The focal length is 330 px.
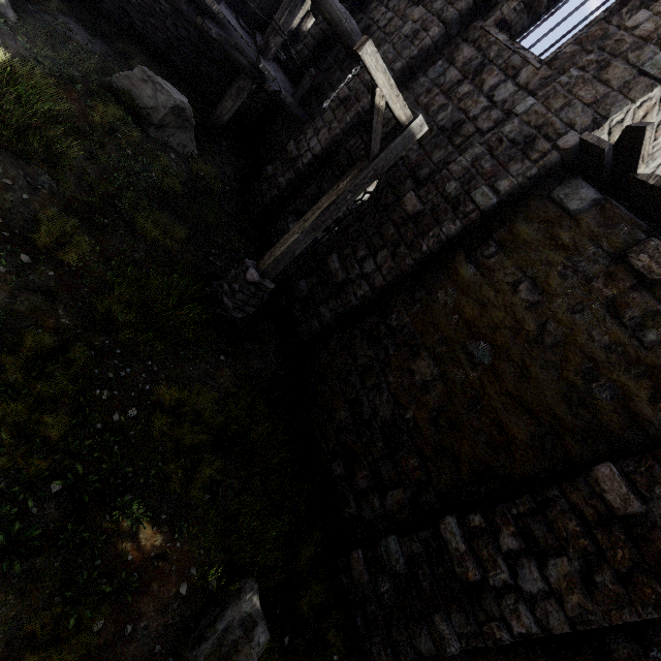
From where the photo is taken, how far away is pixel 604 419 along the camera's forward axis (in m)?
4.12

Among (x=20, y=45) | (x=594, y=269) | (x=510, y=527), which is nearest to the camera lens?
(x=510, y=527)

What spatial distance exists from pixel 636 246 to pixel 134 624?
24.5 ft

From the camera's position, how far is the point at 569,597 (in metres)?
3.64

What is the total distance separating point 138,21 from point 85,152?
674 cm

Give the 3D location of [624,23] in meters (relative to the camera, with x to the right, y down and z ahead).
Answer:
(4.78, -5.00, 5.38)

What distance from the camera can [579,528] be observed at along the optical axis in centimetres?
376

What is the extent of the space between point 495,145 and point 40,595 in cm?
841

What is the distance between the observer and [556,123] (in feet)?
17.2

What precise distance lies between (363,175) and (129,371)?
14.8 ft

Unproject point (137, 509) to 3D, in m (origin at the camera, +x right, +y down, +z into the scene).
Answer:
(-2.26, 2.10, 3.87)

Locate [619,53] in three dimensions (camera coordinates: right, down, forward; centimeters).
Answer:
(435, -418, 498)

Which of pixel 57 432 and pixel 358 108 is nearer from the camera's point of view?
pixel 57 432

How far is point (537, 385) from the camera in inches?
183

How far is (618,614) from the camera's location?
340 cm

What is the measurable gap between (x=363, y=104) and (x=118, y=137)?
5557 millimetres

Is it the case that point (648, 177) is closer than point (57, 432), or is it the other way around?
point (57, 432)

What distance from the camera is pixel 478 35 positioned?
7066 millimetres

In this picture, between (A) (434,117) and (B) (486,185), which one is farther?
(A) (434,117)

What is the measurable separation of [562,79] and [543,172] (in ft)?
5.30

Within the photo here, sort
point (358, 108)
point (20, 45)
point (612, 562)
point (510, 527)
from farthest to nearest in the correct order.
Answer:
point (358, 108), point (20, 45), point (510, 527), point (612, 562)

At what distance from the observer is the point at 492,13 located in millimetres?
7023

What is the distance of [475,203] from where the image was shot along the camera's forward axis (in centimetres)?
566
